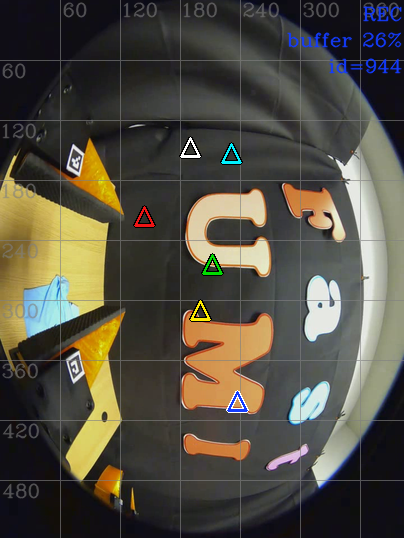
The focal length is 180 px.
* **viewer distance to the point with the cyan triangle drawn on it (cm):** 60.7
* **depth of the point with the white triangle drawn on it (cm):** 57.9
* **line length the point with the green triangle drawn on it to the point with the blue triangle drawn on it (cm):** 44.4
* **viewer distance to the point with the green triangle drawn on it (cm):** 55.4
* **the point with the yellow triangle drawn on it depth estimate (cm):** 51.8
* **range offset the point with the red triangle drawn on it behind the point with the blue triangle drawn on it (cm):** 18.9
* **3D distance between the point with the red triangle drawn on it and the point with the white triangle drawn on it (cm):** 34.1
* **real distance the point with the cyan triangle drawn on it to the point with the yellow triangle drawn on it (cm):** 61.3
